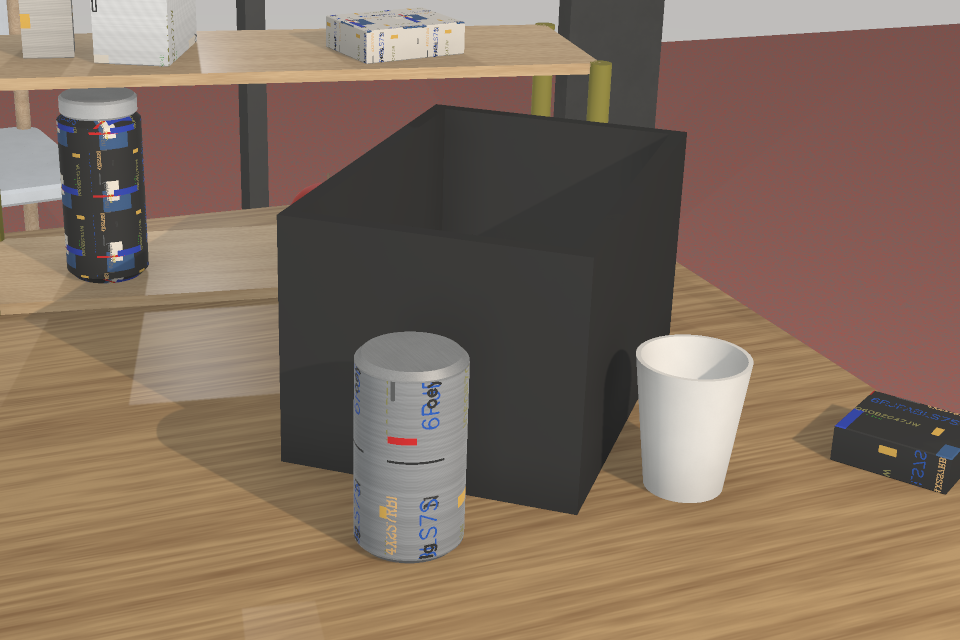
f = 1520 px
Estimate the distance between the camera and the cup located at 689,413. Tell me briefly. Around 93.2 cm.
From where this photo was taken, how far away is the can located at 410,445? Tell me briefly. The camera is 85.3 cm from the can located at 410,445.
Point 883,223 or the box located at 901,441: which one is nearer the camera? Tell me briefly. Should be the box located at 901,441.
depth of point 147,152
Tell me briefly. It's 455.0 cm away.
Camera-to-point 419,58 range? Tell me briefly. That's 125.5 cm.
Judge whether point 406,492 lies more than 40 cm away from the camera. Yep.
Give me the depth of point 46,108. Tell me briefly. About 498.0 cm.
